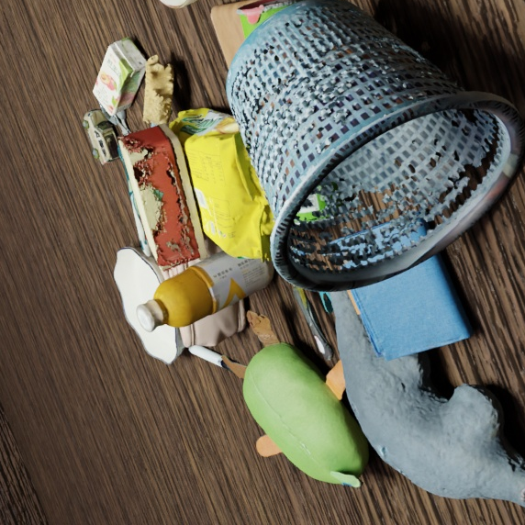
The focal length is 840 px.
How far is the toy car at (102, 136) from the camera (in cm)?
136.3
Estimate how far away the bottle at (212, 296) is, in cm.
107.2
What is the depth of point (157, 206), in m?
1.00
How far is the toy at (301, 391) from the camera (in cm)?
107.9
